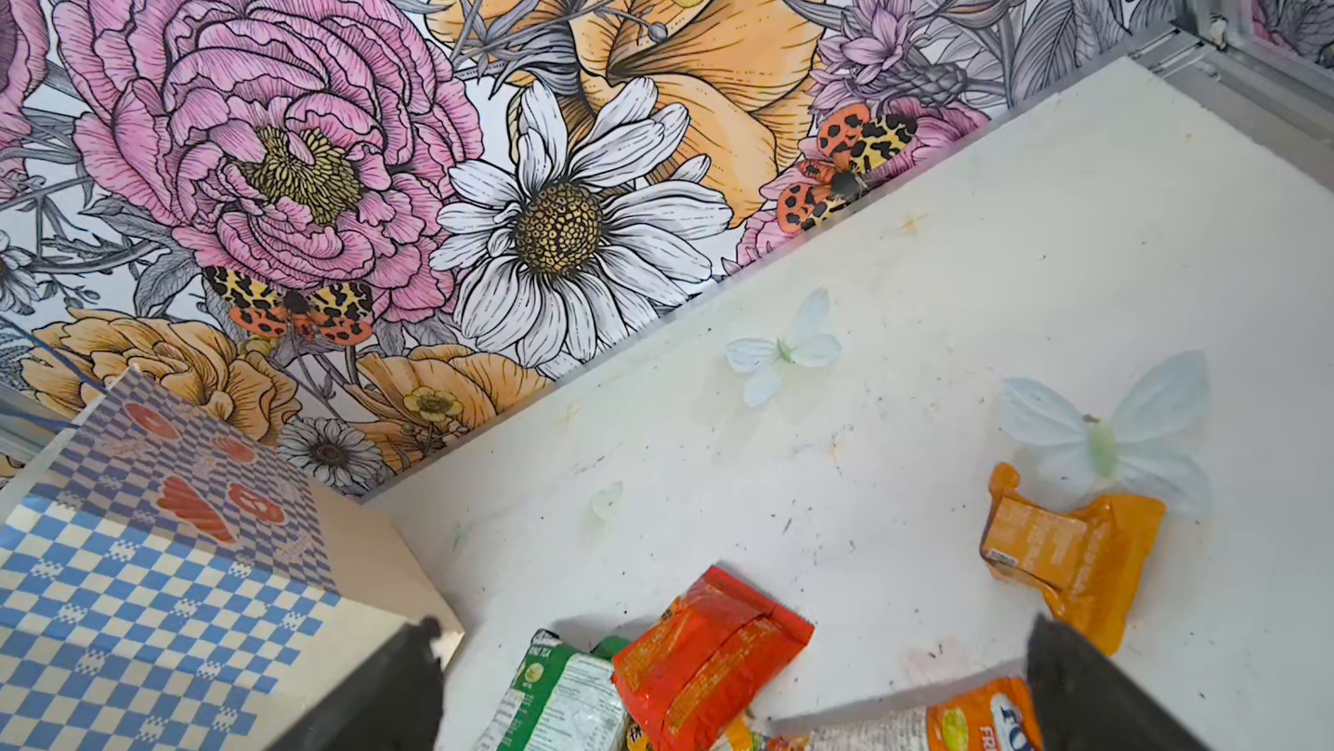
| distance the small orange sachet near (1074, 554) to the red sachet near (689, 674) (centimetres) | 20.0 |
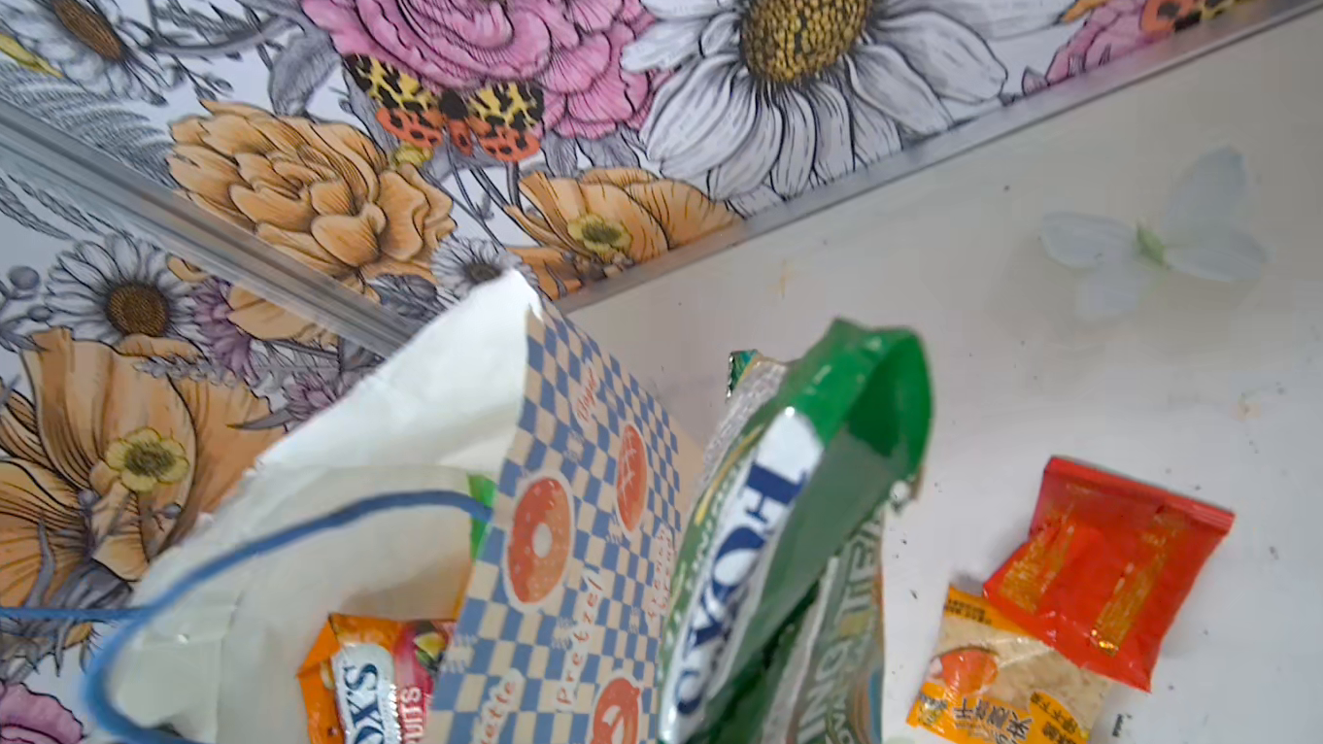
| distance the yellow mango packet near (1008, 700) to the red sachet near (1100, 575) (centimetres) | 7.5 |
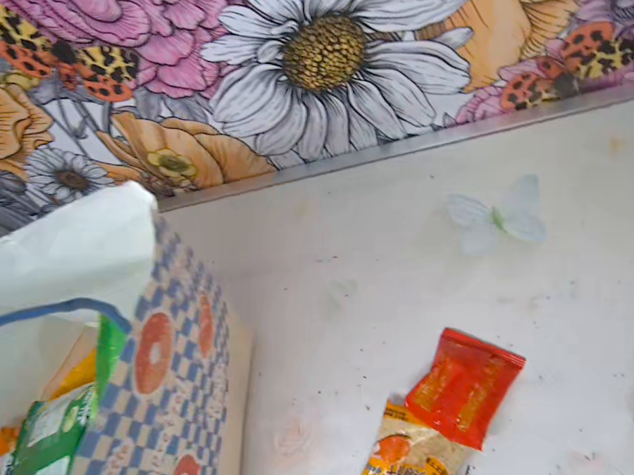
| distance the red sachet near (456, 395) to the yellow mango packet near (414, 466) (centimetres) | 6.9 |
